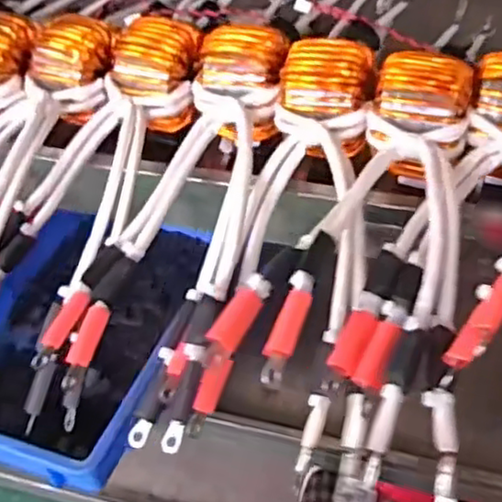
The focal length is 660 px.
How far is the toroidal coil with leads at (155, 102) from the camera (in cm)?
49.7
